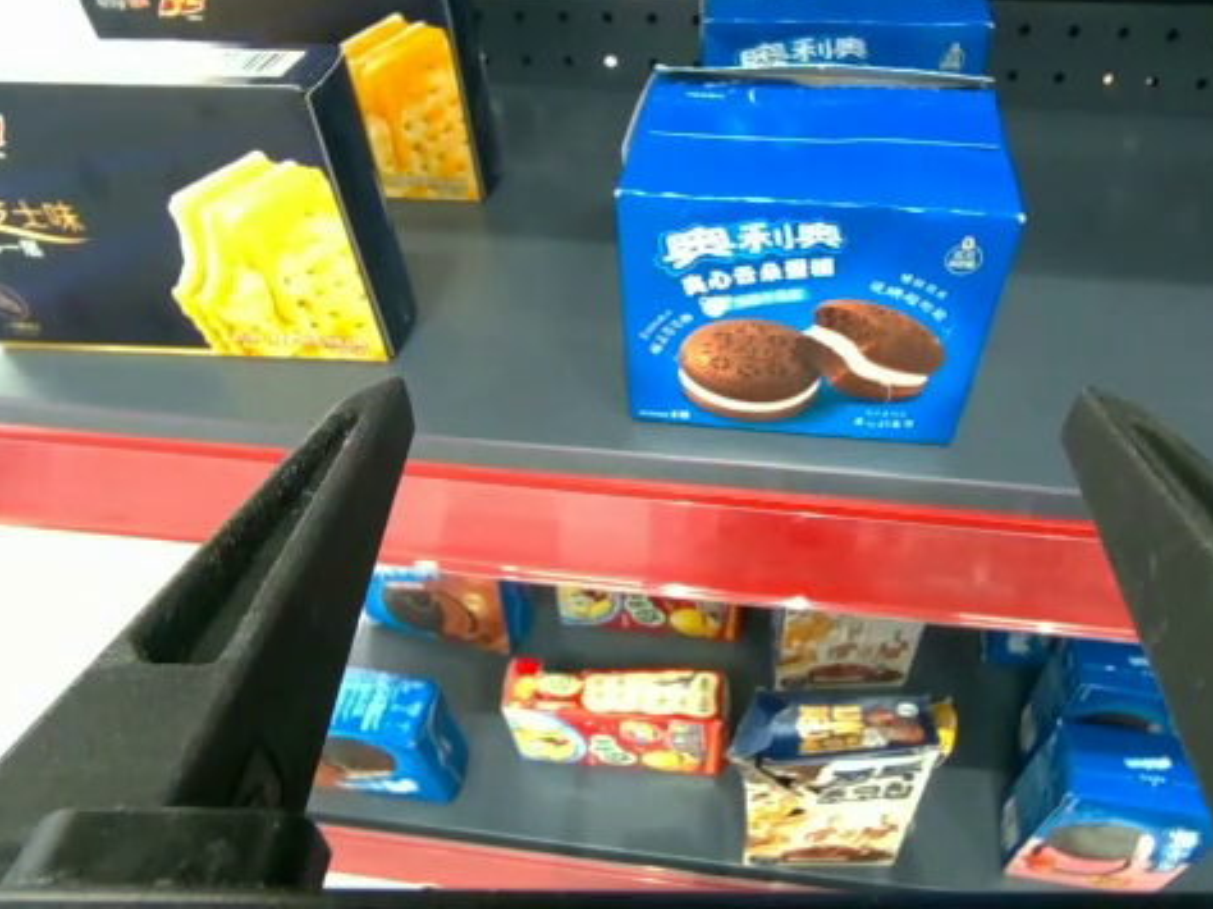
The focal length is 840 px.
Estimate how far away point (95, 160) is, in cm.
24.2
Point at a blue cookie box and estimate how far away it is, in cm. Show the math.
Location: (771, 26)
Endpoints: (702, 30), (991, 30)
Apparent size = 991 − 702 = 289 px
Real size ≈ 9.2 cm
Depth = focal length × real size / apparent size = 840 × 9.2 / 289 = 26.7 cm
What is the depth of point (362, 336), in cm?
28.5
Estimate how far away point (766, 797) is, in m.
0.47
